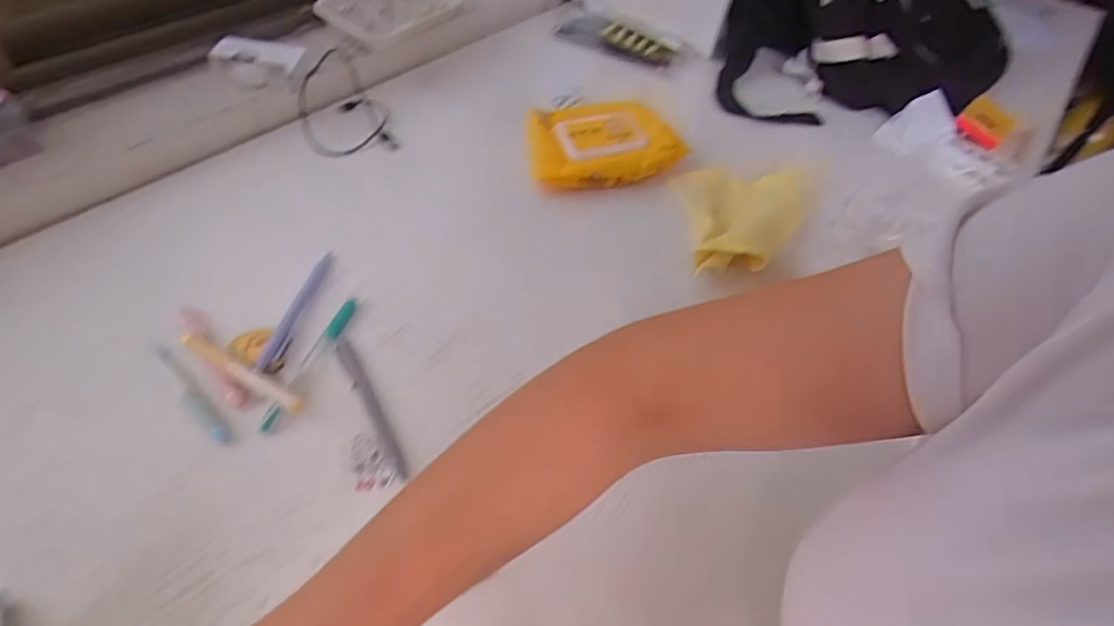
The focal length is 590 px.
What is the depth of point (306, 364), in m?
0.46
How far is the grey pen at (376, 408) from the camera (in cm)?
44.8
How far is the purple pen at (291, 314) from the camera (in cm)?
49.8
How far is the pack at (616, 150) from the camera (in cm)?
66.5
